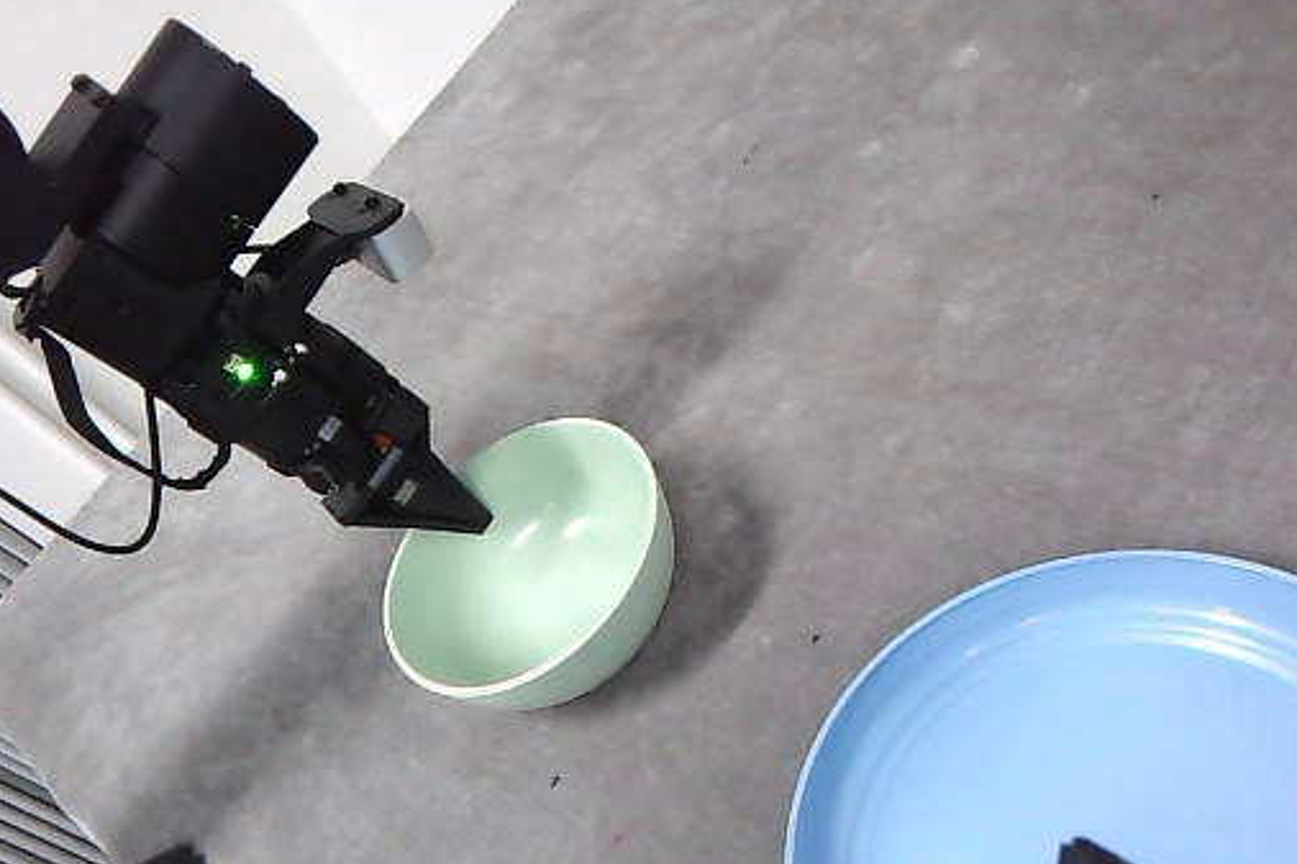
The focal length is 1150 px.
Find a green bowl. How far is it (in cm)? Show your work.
Position in the image: (536, 567)
Edge pixels: (437, 693), (642, 449)
Size in pixels = √((642 − 437)² + (693 − 449)²) = 319 px
Physical size ≈ 13.2 cm
Depth = focal length × physical size / size in pixels = 1150 × 13.2 / 319 = 47.6 cm
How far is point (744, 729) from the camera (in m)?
0.446
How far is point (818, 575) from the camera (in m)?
0.468
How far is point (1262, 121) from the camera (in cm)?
48.5
